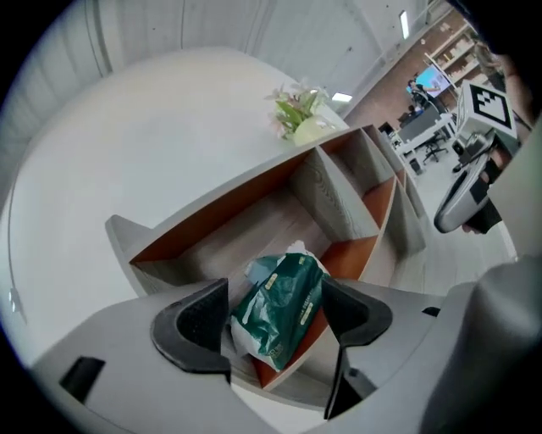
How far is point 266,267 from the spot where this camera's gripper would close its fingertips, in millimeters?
88

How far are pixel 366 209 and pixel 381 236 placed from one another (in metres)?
0.07

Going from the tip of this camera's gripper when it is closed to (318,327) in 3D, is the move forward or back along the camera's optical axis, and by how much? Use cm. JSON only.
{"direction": "forward", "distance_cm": 2.2}

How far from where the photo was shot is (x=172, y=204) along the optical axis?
21.9 centimetres

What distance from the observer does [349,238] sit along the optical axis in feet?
0.88

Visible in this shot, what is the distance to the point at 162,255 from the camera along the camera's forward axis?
13.4 cm

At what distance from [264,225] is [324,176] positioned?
0.516 feet

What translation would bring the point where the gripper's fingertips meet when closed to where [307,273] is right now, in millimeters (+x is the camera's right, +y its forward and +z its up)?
(43, 64, -29)

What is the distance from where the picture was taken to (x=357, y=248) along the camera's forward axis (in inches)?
8.79

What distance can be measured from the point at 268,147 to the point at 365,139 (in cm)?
33.5

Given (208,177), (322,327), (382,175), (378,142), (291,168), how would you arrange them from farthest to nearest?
(378,142), (382,175), (208,177), (291,168), (322,327)

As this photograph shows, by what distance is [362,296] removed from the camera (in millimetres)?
62

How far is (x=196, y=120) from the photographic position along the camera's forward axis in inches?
11.35

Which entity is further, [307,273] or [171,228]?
[307,273]

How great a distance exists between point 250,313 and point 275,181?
0.21 meters

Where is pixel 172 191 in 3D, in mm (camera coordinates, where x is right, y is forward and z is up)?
(-211, 225, 52)

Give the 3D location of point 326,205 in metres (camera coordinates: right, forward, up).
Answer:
(0.117, 0.268, 0.025)

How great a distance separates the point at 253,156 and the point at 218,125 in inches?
6.03

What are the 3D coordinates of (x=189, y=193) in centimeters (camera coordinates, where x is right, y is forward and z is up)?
(-17.4, 23.7, 4.9)

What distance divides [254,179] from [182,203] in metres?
0.18

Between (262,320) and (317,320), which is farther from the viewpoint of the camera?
(317,320)

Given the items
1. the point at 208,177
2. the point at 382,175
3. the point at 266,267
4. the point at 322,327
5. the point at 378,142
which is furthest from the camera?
the point at 378,142

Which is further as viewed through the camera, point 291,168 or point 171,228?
point 291,168

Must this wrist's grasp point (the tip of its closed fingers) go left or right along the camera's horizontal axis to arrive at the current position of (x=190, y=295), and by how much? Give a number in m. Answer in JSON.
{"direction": "left", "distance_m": 0.061}

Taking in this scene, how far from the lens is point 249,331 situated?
4.50 inches

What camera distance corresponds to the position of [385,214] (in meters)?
0.23

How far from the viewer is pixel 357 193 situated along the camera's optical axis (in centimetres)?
42.3
